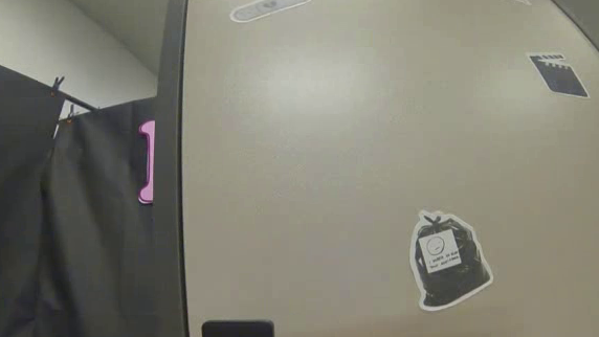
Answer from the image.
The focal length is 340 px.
Range to the spot at pixel <3, 288> (inches)? Number only.
27.2

What's the camera depth reading for the spot at pixel <35, 111> (inches)? Number only.
42.7

i need the depth for the spot at pixel <135, 32>
[inches] Number only.
90.4

In terms of distance to the camera, which is greater: the spot at pixel <94, 169> or the spot at pixel <0, 276>?
spot at pixel <94, 169>

Distance of the spot at pixel <124, 40> from the lens (inches)? Number only.
92.6

